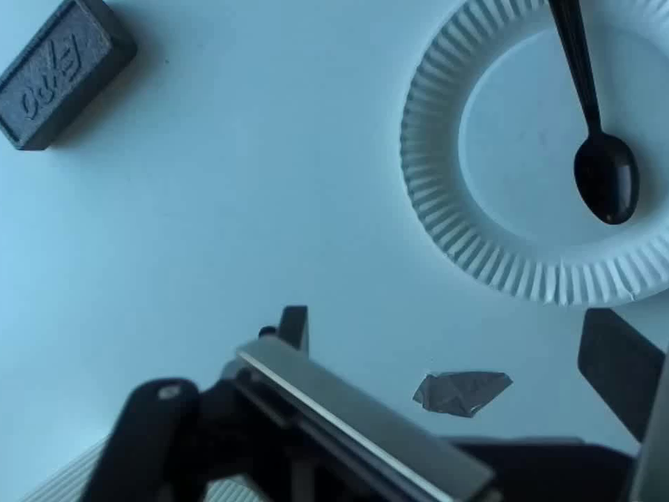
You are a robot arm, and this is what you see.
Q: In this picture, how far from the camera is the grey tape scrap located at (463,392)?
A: Approx. 38.8 cm.
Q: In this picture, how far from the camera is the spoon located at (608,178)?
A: Approx. 31.5 cm.
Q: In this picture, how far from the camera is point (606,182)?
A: Approx. 31.5 cm.
